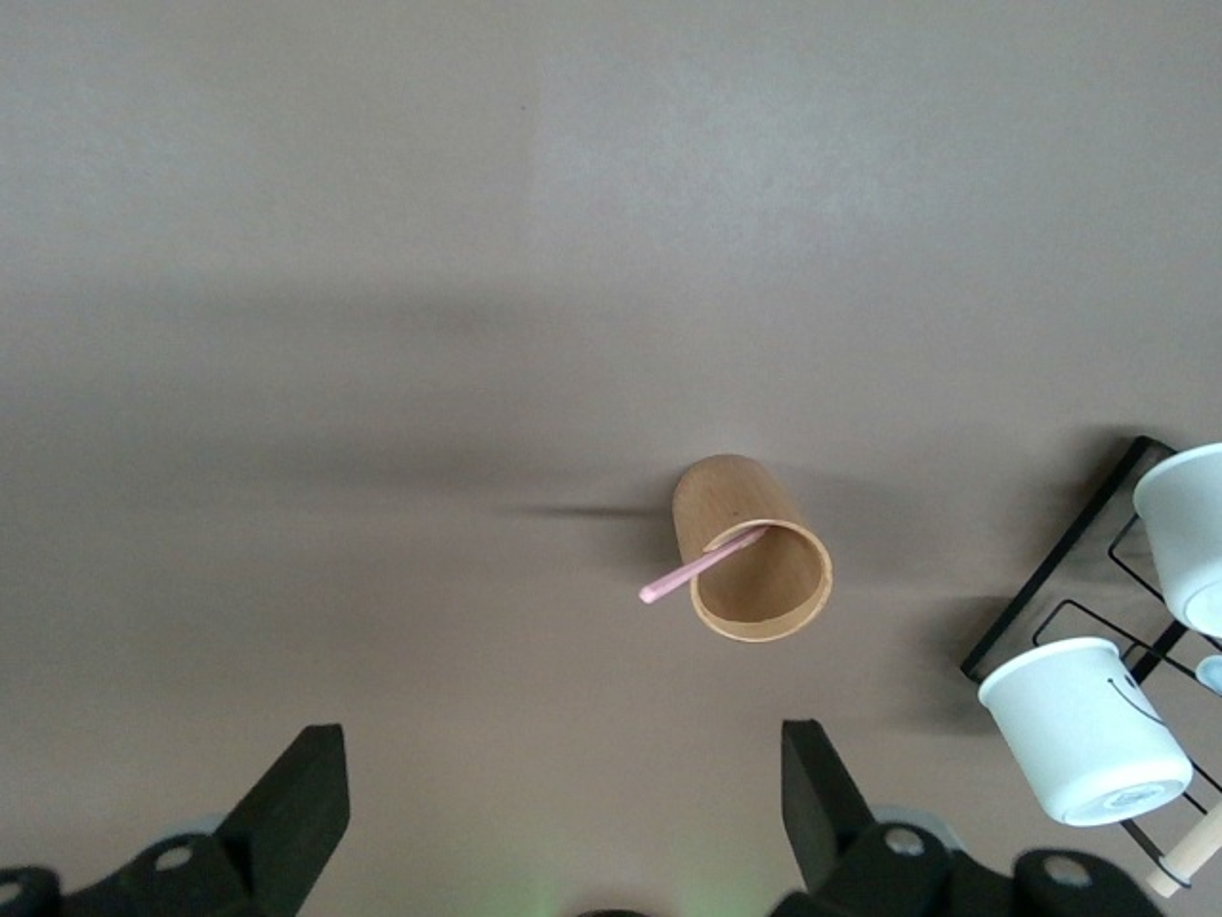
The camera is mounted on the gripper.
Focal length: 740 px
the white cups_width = 8.5 cm
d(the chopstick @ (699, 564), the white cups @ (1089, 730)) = 26.3 cm
